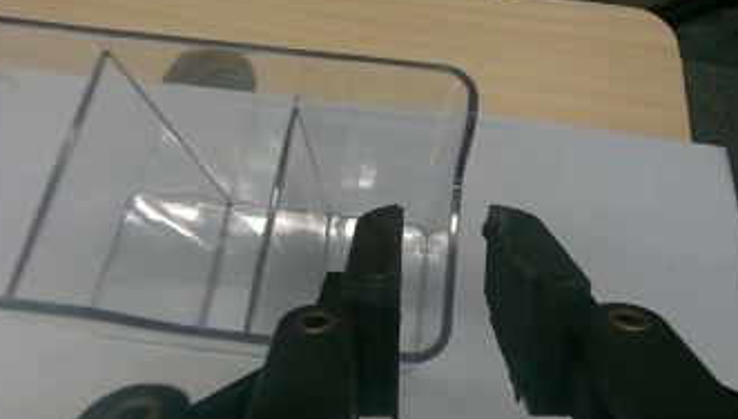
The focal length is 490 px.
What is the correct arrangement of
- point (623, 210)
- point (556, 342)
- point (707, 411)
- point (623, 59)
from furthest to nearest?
point (623, 59) > point (623, 210) > point (556, 342) > point (707, 411)

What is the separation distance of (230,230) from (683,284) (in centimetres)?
18.4

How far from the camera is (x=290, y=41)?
25.7cm

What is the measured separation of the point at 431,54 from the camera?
0.825 feet

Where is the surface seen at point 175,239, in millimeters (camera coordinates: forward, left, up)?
(201, 78, -12)

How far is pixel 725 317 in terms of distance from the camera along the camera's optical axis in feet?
0.582

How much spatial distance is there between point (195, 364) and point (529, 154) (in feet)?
0.526

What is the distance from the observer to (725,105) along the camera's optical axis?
2.918ft

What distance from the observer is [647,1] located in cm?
102.7

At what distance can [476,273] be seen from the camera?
0.629 feet

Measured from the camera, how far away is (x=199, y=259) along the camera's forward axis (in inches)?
7.78

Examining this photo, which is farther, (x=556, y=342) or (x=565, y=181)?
(x=565, y=181)

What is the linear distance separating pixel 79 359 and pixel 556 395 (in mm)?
177

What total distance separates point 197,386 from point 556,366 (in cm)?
14.6

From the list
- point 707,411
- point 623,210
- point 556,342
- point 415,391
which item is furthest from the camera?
point 623,210

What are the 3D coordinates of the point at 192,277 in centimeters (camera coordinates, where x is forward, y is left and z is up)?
(19.5, 6.9, -2.7)

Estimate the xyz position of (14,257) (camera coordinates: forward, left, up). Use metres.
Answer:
(0.200, 0.140, -0.019)

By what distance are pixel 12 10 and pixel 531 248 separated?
306mm

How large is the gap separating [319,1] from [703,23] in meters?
1.040

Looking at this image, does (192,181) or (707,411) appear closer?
(707,411)

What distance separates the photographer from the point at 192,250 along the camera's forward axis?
199 mm

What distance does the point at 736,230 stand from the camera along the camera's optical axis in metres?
0.189

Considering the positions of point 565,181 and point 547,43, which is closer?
point 565,181
